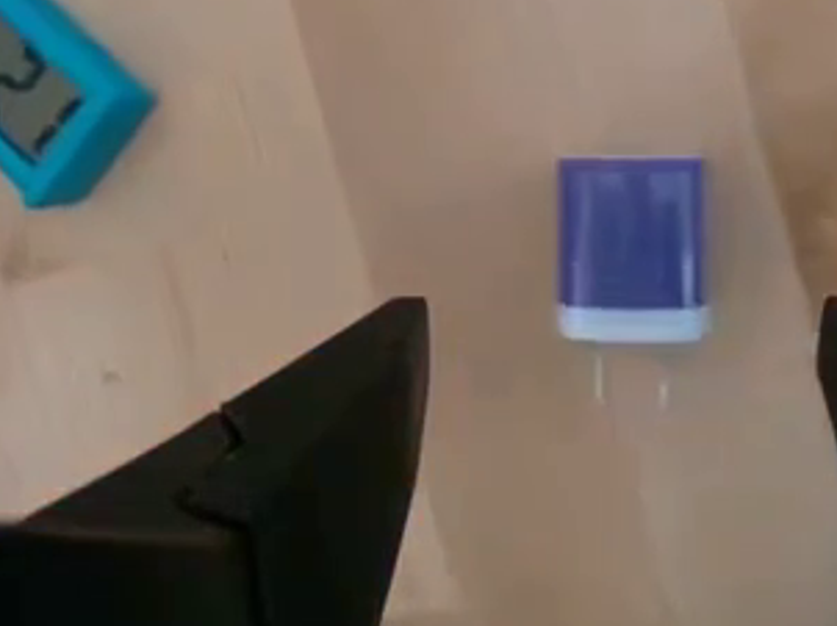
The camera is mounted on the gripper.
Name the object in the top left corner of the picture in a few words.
a device with a grey display
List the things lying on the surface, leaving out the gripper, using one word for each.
block, display
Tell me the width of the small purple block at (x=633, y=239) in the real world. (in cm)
2.8
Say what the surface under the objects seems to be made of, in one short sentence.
The surface seems to be made of light-coloured wood.
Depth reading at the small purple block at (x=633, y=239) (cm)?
17.0
